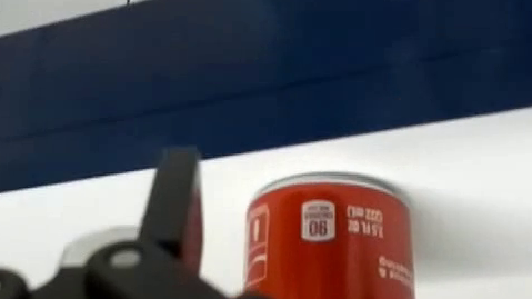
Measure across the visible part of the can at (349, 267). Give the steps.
Real size ≈ 5.4 cm
Endpoints: (244, 267), (413, 267)
Size in pixels = 413 - 244 = 169 px
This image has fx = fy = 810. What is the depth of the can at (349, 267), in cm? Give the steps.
Distance = focal length · real size / size in pixels = 810 · 5.4 / 169 = 25.9 cm
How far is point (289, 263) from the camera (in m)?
0.25
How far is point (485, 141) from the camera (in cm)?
24.4
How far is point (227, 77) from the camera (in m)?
0.28
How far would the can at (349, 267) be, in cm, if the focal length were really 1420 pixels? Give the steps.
Distance = focal length · real size / size in pixels = 1420 · 5.4 / 169 = 45.4 cm
